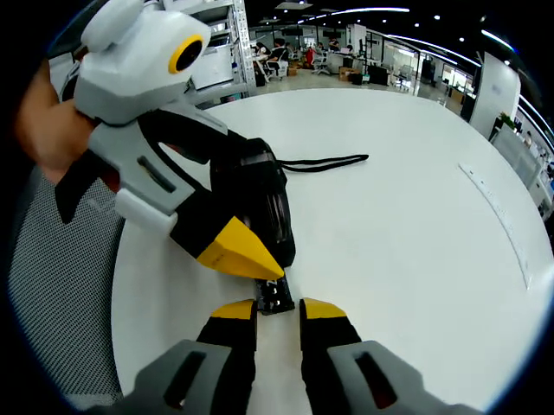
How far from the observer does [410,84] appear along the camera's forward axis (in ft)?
9.523

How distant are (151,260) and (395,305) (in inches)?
9.13

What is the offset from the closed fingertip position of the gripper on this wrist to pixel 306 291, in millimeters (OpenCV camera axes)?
(17, -3, 3)

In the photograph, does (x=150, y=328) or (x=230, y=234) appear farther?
(x=150, y=328)

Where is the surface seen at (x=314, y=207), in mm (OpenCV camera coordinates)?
(35, -6, 177)

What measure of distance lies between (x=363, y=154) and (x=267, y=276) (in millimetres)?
213

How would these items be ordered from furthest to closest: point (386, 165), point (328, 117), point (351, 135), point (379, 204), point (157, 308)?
point (328, 117) → point (351, 135) → point (386, 165) → point (379, 204) → point (157, 308)

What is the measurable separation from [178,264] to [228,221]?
0.105 m

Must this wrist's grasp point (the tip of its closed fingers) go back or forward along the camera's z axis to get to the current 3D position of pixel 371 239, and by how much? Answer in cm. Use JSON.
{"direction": "forward", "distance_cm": 2.3}

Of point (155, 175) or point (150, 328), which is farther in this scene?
point (150, 328)

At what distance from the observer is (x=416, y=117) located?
1.086 ft

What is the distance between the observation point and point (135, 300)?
0.127 metres

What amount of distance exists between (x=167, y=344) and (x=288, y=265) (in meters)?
0.127

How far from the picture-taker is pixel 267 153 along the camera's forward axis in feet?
0.342

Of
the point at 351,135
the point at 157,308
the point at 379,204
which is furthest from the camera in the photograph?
the point at 351,135

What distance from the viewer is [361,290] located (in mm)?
123

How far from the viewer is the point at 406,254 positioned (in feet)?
0.439

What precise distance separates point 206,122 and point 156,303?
168 millimetres

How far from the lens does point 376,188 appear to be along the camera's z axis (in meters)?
0.185

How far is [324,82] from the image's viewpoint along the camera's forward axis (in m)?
2.957

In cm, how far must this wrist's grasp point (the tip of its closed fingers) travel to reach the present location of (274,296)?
1.2

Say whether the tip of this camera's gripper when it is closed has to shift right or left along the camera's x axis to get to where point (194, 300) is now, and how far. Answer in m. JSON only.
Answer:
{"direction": "left", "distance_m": 0.074}

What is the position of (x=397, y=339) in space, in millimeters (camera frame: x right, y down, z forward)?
(91, 96, 92)

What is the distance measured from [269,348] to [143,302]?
12.7 cm

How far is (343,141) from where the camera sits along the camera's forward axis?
24.9cm

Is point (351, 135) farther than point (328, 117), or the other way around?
point (328, 117)

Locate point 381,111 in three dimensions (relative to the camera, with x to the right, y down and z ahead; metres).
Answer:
(0.245, -0.246, 0.337)
